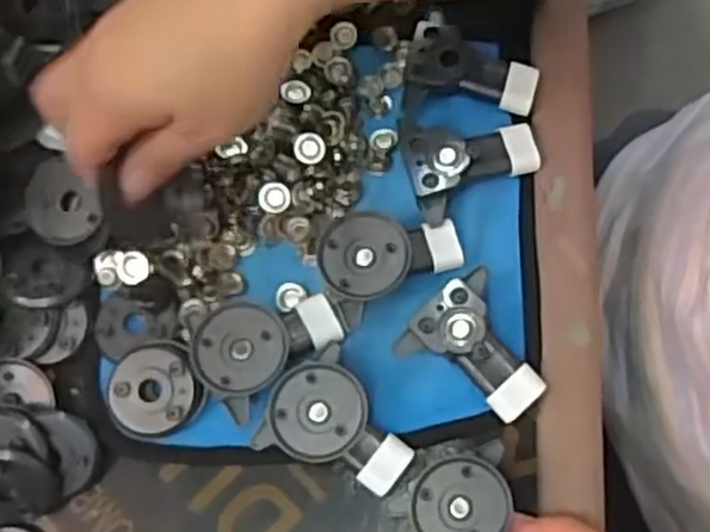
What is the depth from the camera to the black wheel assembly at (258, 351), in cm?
38.3
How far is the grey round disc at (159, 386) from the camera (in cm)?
38.4
